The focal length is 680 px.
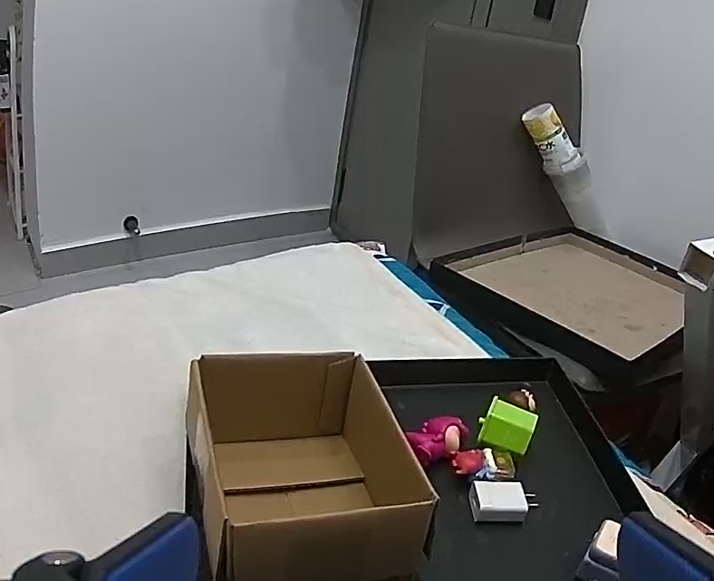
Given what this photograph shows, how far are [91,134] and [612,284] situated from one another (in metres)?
1.30

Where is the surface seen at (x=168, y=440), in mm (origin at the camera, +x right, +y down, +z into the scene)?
(-184, 142, 632)

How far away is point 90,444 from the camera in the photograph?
0.61m

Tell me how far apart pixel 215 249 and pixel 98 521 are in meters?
1.49

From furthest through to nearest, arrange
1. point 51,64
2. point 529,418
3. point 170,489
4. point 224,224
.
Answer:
point 224,224
point 51,64
point 529,418
point 170,489

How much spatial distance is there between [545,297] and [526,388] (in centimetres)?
30.1

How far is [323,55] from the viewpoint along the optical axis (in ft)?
6.19

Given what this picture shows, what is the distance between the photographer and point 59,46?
1475 mm

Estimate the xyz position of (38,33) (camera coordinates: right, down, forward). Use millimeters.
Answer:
(-771, -635, 1430)

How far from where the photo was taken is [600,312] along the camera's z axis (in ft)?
3.31

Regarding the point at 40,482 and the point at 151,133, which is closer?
the point at 40,482

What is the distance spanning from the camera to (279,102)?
74.47 inches

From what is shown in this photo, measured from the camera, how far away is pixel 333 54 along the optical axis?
1.90 metres

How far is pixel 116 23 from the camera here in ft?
5.01

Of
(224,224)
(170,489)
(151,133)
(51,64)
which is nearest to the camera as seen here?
(170,489)

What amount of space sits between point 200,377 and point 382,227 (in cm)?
139.5

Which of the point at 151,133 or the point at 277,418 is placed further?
the point at 151,133

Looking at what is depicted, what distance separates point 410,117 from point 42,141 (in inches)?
37.75

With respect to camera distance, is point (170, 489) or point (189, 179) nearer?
point (170, 489)

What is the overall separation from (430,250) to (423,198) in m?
0.09

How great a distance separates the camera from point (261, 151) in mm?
1937

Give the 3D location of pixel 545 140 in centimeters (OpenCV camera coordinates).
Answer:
(33.7, -27.7, 118.2)

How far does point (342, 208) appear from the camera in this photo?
212.9cm
